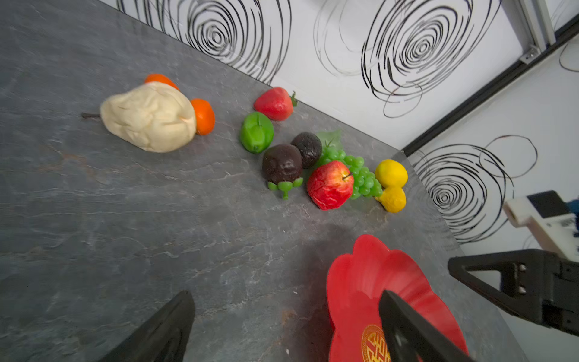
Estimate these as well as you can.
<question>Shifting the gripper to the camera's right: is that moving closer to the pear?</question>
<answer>yes</answer>
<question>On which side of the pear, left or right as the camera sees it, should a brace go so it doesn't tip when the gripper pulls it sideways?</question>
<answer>left</answer>
